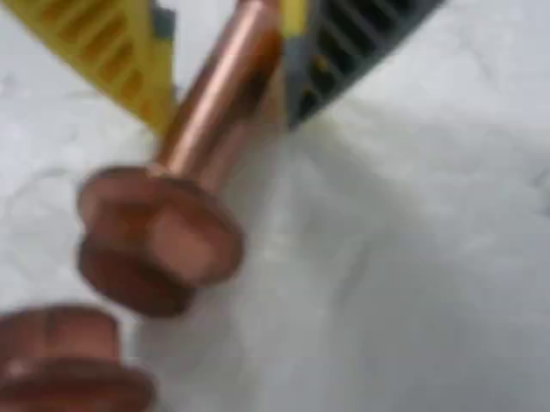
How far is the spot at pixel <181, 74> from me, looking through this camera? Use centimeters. 12.0
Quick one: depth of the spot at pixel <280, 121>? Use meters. 0.120
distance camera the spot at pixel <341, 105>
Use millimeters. 120
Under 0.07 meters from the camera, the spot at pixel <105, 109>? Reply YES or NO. NO
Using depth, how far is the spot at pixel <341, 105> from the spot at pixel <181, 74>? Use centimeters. 5.0
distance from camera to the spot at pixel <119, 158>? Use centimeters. 12.8
